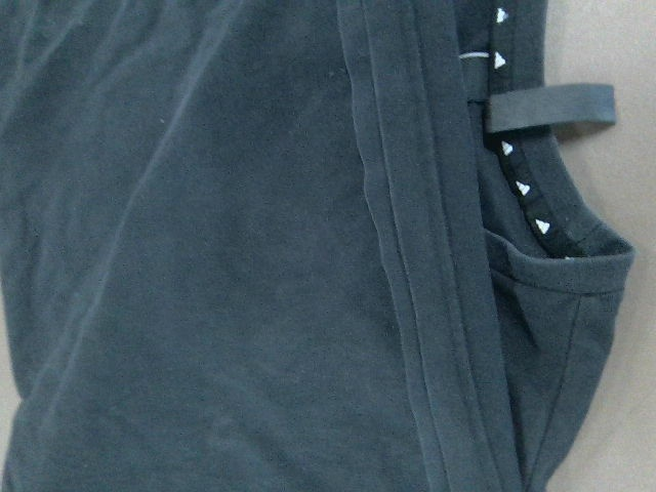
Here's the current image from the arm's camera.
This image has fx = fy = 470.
(1) Depth estimate for the spot at pixel column 29, row 67, please. (in metres) Round it.
Solution: 0.29 m.
(2) Depth estimate for the spot at pixel column 503, row 392, please. (in metres) Round it.
Solution: 0.21 m.
(3) Depth estimate for the spot at pixel column 411, row 431, please. (in metres) Round it.
Solution: 0.23 m.
(4) Depth estimate for the spot at pixel column 458, row 238, please. (in metres) Round it.
Solution: 0.22 m.
(5) Depth estimate for the spot at pixel column 636, row 274, please. (in metres) Round it.
Solution: 0.20 m.
(6) Depth estimate for the spot at pixel column 341, row 306, please. (in metres) Round it.
Solution: 0.24 m.
(7) Tell me the distance from the viewpoint to the spot at pixel column 139, row 219. (in metres) Round it.
Solution: 0.26 m.
